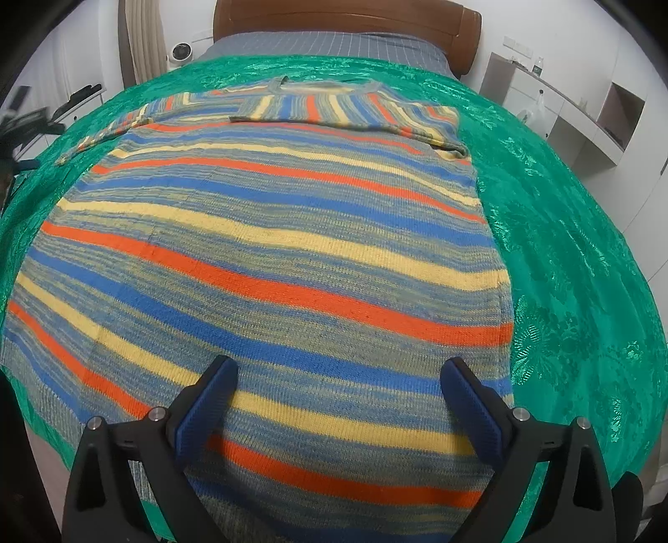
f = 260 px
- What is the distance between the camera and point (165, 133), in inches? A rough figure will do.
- 8 inches
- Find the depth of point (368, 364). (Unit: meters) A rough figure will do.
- 0.10 meters
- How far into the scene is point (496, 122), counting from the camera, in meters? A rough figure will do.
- 0.34 meters
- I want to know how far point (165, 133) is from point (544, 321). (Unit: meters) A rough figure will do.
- 0.39 meters
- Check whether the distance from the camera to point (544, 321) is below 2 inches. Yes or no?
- No
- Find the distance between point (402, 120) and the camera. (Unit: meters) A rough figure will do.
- 0.23 meters
